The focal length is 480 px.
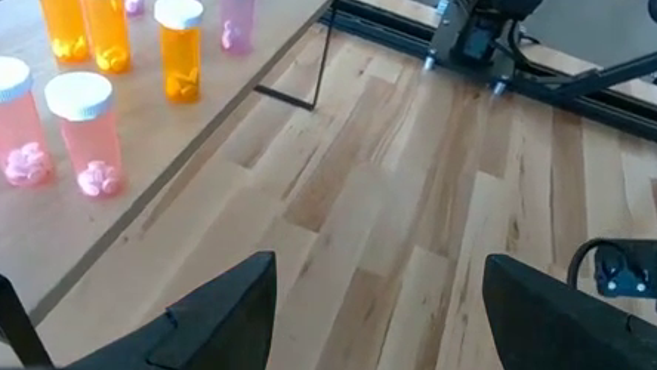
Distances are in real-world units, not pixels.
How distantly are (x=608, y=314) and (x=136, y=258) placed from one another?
382 millimetres

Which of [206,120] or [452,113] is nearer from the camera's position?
[206,120]

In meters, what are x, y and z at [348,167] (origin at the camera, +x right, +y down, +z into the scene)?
(0.022, -0.018, 0.514)

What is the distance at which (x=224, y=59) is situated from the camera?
35.4 cm

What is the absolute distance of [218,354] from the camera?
0.066m

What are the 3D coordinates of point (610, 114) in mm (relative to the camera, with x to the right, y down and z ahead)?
(398, -99, 659)

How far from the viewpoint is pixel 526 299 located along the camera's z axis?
87mm

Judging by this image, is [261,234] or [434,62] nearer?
[261,234]

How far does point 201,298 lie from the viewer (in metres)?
0.080

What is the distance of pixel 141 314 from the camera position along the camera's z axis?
14.34 inches

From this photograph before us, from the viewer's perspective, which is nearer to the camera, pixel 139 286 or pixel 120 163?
pixel 120 163

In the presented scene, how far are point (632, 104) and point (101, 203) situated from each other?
72.0 centimetres

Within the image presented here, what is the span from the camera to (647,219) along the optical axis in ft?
1.768

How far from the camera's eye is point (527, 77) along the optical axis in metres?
0.672

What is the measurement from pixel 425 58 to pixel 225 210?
0.402 m

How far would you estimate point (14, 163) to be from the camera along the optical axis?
238 mm

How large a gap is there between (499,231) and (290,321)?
0.239 meters

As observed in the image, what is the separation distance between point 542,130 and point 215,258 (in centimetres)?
46.0

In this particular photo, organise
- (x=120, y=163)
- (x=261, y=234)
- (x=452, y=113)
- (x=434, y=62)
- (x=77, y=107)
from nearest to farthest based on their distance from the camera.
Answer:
(x=77, y=107)
(x=120, y=163)
(x=261, y=234)
(x=452, y=113)
(x=434, y=62)

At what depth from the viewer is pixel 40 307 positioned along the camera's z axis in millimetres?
207

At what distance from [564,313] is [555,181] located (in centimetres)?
53.8

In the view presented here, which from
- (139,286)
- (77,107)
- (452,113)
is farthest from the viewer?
(452,113)

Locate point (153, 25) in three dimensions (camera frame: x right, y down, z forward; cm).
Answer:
(-13.3, -12.0, 36.9)
